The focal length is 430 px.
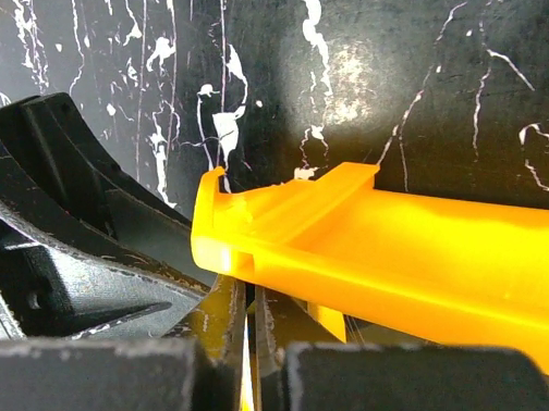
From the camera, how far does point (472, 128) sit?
138 mm

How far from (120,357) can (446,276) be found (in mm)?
90

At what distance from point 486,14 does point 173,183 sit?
15.8 cm

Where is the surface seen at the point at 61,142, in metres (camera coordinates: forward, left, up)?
(0.168, 0.086, 0.025)

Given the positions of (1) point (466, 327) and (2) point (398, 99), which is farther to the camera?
(2) point (398, 99)

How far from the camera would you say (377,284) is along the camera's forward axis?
0.096 meters

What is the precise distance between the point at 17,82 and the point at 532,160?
0.290 meters

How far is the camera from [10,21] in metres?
0.251

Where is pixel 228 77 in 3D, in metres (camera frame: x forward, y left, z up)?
(0.181, 0.020, 0.054)

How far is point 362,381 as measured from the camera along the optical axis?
0.107 feet

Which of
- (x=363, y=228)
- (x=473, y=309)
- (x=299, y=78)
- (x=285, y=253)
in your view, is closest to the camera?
(x=473, y=309)

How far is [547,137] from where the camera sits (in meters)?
0.128

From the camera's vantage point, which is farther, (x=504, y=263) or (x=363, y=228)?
(x=363, y=228)

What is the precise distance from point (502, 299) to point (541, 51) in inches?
2.98

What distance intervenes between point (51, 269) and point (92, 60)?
0.427 feet

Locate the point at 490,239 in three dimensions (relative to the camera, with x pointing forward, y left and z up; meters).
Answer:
(0.119, -0.060, -0.010)

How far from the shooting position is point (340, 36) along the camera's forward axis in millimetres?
150

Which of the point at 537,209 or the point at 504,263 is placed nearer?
the point at 504,263

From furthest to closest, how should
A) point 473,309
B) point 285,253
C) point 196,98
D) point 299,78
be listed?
point 196,98 > point 299,78 > point 285,253 > point 473,309

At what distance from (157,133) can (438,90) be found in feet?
0.450

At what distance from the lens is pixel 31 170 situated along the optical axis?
0.532ft

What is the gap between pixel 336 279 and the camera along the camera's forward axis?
0.100 m

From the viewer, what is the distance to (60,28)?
0.228 meters
